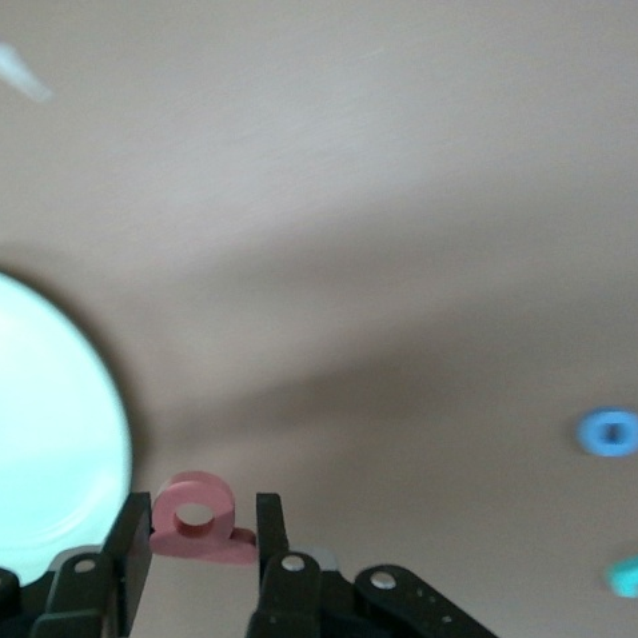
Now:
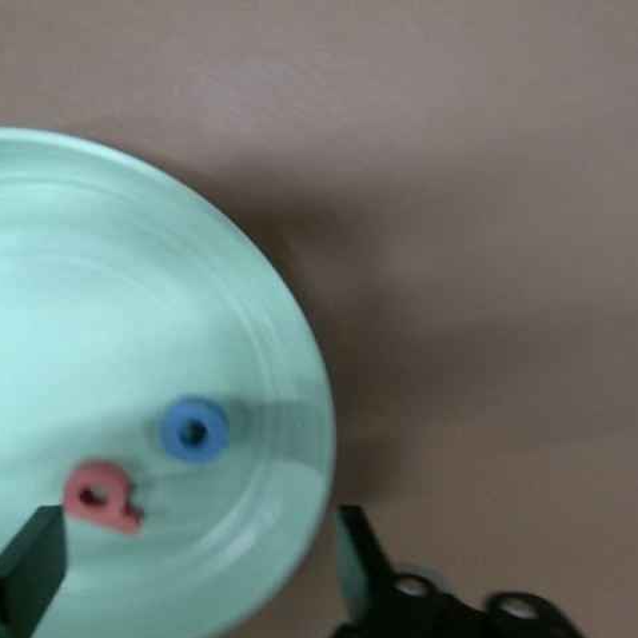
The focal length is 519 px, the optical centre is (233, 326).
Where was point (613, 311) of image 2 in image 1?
[310, 343]
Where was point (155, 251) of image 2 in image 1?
[21, 322]
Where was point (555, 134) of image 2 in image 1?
[246, 236]
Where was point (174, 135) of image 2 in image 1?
[28, 254]
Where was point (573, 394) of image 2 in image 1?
[299, 400]
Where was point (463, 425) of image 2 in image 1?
[232, 423]
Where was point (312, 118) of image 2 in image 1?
[103, 238]
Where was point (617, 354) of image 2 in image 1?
[321, 371]
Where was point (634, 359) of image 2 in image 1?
[333, 374]
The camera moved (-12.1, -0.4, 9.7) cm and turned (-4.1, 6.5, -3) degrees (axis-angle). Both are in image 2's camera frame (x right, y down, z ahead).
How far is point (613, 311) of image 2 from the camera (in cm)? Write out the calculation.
Match in image 1: (310, 343)
Lens distortion: small
Corrected for the turn = (310, 343) rotated by (4.1, -6.5, 3) degrees = (251, 308)
Shift in x = 251 - 613 = -362 px
Pixels from centre = 251 - 233 = 18 px
Depth = (focal length × move right - pixels from centre × move ahead) / shift = (519 × (-12.1) - 18 × 9.7) / (-362) = (-6279.9 - 174.6) / (-362) = -6454.5 / (-362) = 17.8 cm
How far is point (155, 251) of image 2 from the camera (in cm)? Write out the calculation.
Match in image 1: (21, 322)
Lens distortion: small
Corrected for the turn = (21, 322) rotated by (4.1, -6.5, 3) degrees = (-51, 270)
Shift in x = -51 - 155 = -206 px
Pixels from centre = -51 - 233 = -284 px
Depth = (focal length × move right - pixels from centre × move ahead) / shift = (519 × (-12.1) - (-284) × 9.7) / (-206) = (-6279.9 - (-2754.8)) / (-206) = -3525.1 / (-206) = 17.1 cm
